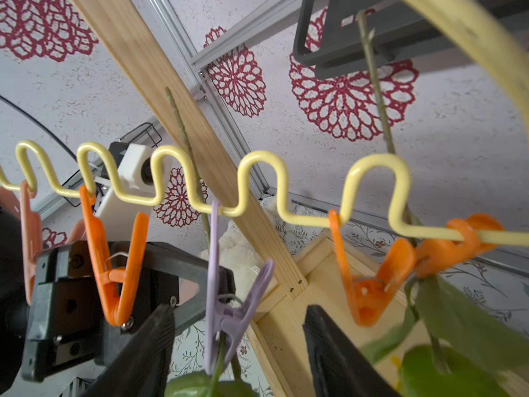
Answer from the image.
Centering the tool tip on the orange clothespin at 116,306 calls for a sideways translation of 6cm left.
